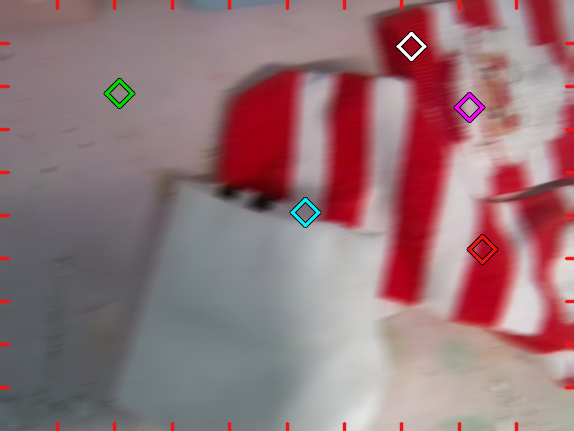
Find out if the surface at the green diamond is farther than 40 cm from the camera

nope

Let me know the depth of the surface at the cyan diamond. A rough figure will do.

16 cm

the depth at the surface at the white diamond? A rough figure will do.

17 cm

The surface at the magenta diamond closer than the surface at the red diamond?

nope

